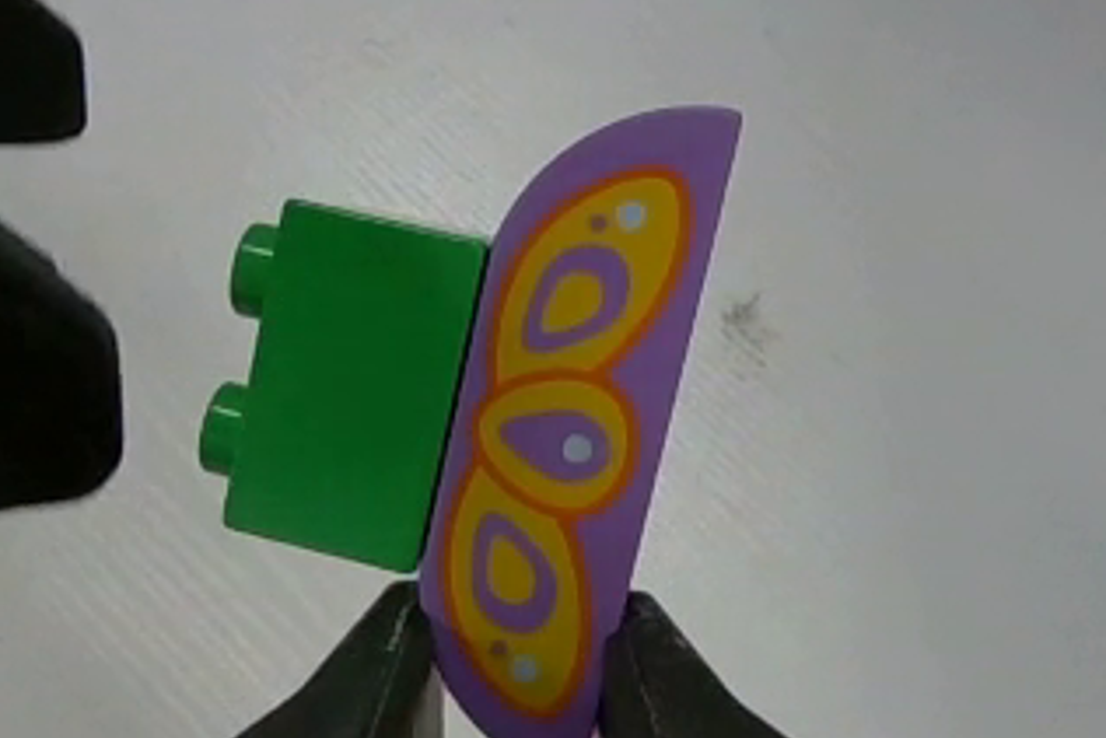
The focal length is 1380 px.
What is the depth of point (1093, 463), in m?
0.354
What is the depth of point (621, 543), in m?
0.124
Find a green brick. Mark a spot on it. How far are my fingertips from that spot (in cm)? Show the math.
Where the fingertips would meet: at (516, 617), depth ≈ 14.9 cm
Green brick: at (323, 445), depth ≈ 12.7 cm
Ahead = object depth - fingertip depth = 12.7 - 14.9 = -2.2 cm
Right of the fingertips ≈ -1.8 cm
Down from the fingertips ≈ -1.9 cm
Total distance = sqrt(ahead^2 + right^2 + down^2) = sqrt((-2.2)^2 + (-1.8)^2 + (-1.9)^2) = 3.4 cm
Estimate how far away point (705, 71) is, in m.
0.387
